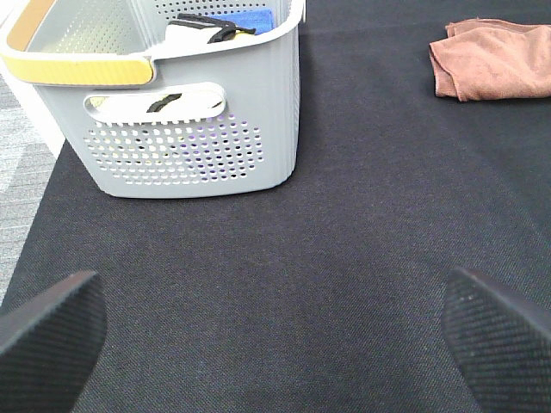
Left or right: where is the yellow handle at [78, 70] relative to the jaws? left
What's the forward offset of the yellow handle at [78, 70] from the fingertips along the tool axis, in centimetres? approximately 21.1 cm
